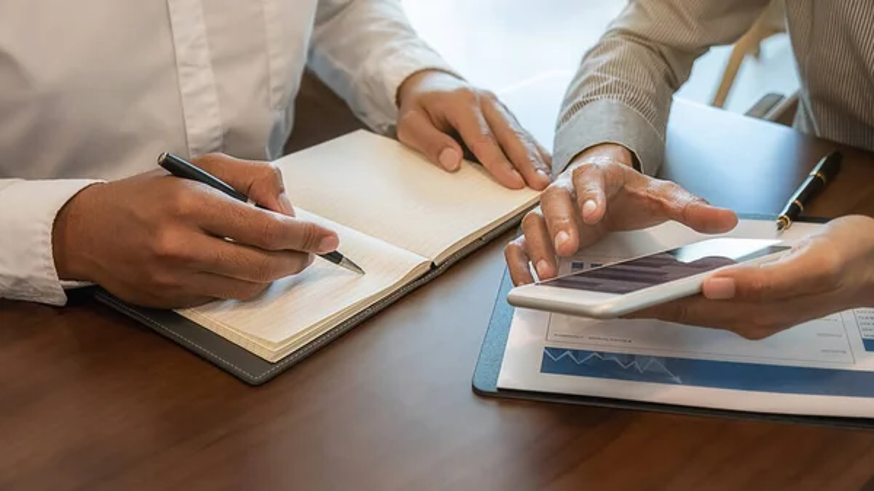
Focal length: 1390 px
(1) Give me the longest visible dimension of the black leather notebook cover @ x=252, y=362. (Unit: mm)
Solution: approximately 266 millimetres
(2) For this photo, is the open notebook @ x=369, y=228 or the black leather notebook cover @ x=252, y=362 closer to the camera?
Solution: the black leather notebook cover
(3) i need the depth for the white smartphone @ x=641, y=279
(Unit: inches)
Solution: approximately 31.4 inches
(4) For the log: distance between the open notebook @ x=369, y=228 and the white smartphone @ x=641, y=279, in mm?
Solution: approximately 259 millimetres
